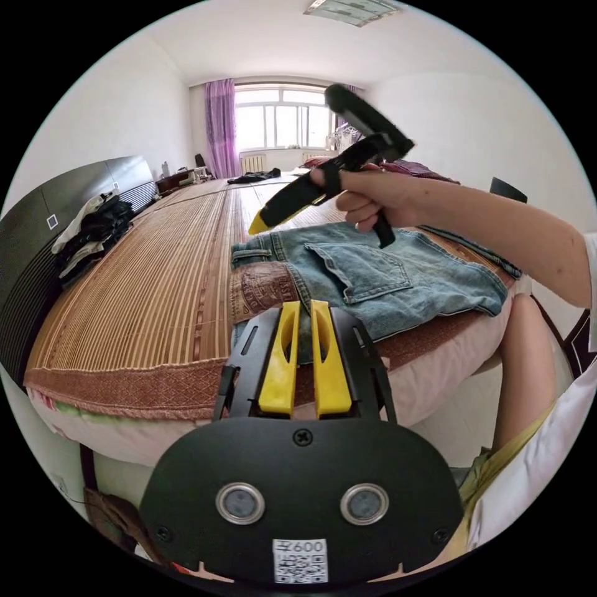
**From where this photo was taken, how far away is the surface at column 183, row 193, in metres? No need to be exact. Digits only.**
1.15

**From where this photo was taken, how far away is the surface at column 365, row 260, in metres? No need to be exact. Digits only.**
0.33

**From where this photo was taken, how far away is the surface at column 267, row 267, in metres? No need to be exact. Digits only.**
0.27

